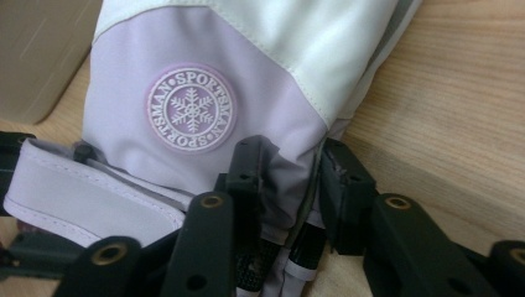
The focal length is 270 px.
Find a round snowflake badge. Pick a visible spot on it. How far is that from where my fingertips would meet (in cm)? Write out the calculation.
Where the fingertips would meet: pixel (283, 168), depth: about 11.2 cm
Round snowflake badge: pixel (192, 108), depth: about 9.5 cm
Ahead = object depth - fingertip depth = 9.5 - 11.2 = -1.7 cm
Right of the fingertips: about -3.3 cm
Down from the fingertips: about -2.3 cm
Straight-line distance = sqrt(ahead^2 + right^2 + down^2) = sqrt((-1.7)^2 + (-3.3)^2 + (-2.3)^2) = 4.4 cm
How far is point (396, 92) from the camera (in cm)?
11.8
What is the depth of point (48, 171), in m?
0.10
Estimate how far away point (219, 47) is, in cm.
9.2
